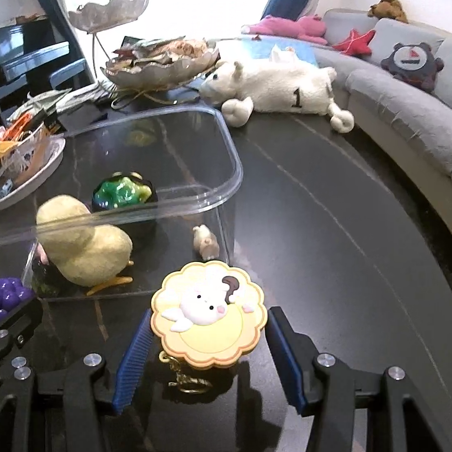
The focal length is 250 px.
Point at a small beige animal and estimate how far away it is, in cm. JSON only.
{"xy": [206, 241], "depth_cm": 20.2}
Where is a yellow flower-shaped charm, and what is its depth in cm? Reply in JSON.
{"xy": [208, 317], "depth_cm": 11.2}
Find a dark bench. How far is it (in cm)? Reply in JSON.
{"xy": [339, 243], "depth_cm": 21.9}
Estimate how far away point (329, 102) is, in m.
0.39
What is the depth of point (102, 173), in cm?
26.2
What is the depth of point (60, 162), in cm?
23.8
